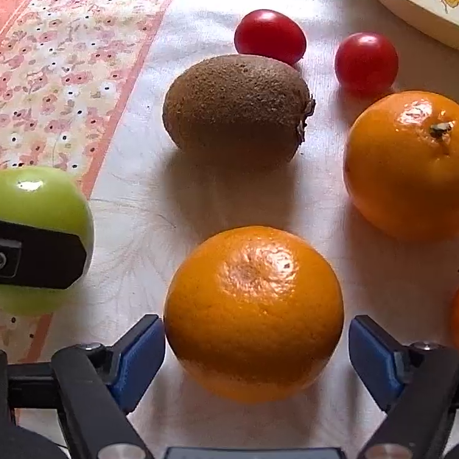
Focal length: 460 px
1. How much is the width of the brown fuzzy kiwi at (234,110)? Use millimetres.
About 59 mm, judging by the image.
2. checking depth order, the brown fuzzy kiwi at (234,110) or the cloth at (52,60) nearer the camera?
The brown fuzzy kiwi is nearer the lens.
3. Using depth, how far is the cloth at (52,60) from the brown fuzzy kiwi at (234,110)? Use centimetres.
Close to 14.0 cm.
